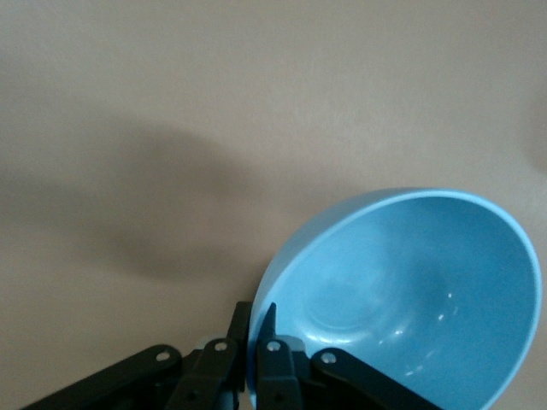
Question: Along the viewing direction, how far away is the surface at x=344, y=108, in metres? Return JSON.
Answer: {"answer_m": 0.31}

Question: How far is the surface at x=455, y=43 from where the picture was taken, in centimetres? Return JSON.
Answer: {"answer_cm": 33}

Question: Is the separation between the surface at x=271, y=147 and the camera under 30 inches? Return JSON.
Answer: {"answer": true}

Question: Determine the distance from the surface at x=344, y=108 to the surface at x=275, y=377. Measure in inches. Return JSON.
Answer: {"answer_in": 11}

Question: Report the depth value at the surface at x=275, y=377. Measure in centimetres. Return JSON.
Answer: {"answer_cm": 9}

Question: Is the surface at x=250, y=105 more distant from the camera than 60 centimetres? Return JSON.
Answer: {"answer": false}

